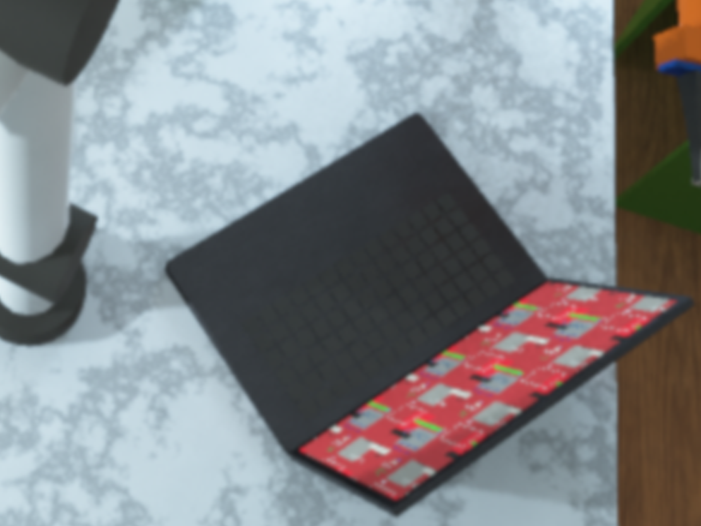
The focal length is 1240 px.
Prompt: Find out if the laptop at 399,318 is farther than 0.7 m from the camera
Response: Yep.

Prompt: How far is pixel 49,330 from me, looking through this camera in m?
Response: 1.15 m.

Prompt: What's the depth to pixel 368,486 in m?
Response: 1.07 m.

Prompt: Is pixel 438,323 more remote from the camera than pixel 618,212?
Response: Nope.

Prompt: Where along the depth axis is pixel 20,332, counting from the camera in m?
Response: 1.15 m.

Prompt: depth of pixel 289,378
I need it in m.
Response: 1.22 m.

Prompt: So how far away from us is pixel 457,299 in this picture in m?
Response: 1.28 m.

